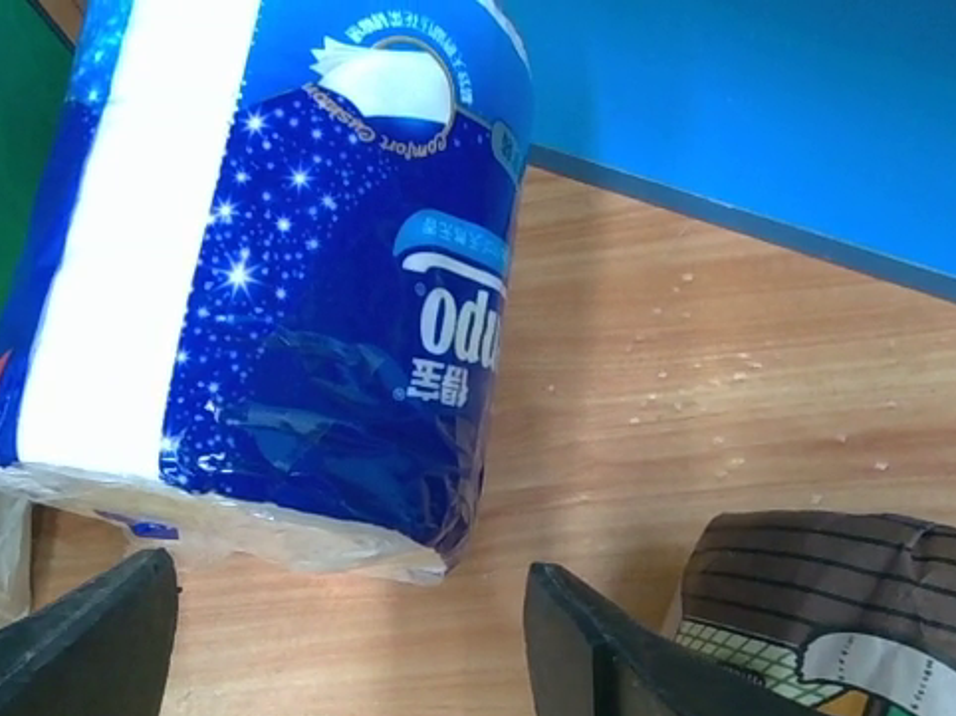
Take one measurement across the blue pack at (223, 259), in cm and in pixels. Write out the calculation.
Real size: about 9.1 cm
Edge pixels: (30, 232), (503, 300)
Size in the image = sqrt((503 - 30)^2 + (300 - 232)^2) = 478 px
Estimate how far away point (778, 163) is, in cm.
23.3
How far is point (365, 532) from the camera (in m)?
0.151
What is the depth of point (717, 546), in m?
0.163
